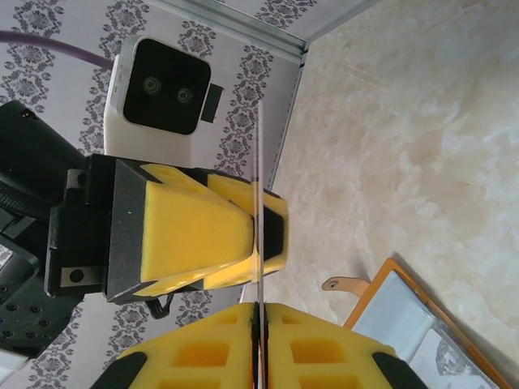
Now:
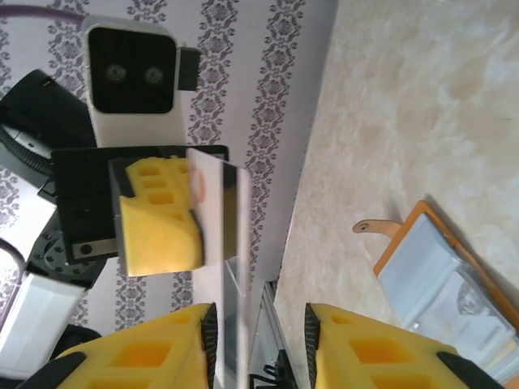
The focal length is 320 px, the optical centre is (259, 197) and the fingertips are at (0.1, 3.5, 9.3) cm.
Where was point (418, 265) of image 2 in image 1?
[390, 323]
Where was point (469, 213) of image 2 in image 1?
[437, 270]
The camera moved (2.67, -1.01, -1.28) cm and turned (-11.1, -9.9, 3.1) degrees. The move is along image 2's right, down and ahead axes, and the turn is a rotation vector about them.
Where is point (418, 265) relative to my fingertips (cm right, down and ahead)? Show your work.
Match in image 1: (390, 323)
Lens distortion: small
Without the rotation = (390, 323) rotated by (11.1, 9.9, -3.1) degrees = (456, 255)
Disparity in x = 456 - 418 = 38 px
Pixels from centre = 456 - 259 = 197 px
Depth = (focal length * move right - pixels from centre * move ahead) / disparity = (320 * 2.67 - 197 * (-1.28)) / 38 = (854.4 - (-252.16)) / 38 = 1106.56 / 38 = 29.1 cm
Right of the camera = (x - centre x) * depth / focal length = (418 - 259) * 29.1 / 320 = 14.5 cm
Down from the camera = (y - centre y) * depth / focal length = (265 - 197) * 29.1 / 320 = 6.2 cm
Offset = (right, down, depth) - fingertips = (14.5, 6.2, 29.1) - (0.1, 3.5, 9.3) = (14.4, 2.7, 19.8) cm
If I closed now, would that point be between the fingertips? no
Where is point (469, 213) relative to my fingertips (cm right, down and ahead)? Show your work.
Match in image 1: (437, 270)
Lens distortion: small
Without the rotation = (437, 270) rotated by (11.1, 9.9, -3.1) degrees = (515, 199)
Disparity in x = 515 - 469 = 46 px
Pixels from centre = 515 - 259 = 256 px
Depth = (focal length * move right - pixels from centre * move ahead) / disparity = (320 * 2.67 - 256 * (-1.28)) / 46 = (854.4 - (-327.68)) / 46 = 1182.08 / 46 = 25.7 cm
Right of the camera = (x - centre x) * depth / focal length = (469 - 259) * 25.7 / 320 = 16.9 cm
Down from the camera = (y - centre y) * depth / focal length = (213 - 197) * 25.7 / 320 = 1.3 cm
Offset = (right, down, depth) - fingertips = (16.9, 1.3, 25.7) - (0.1, 3.5, 9.3) = (16.8, -2.2, 16.4) cm
If I closed now, would that point be between the fingertips? no
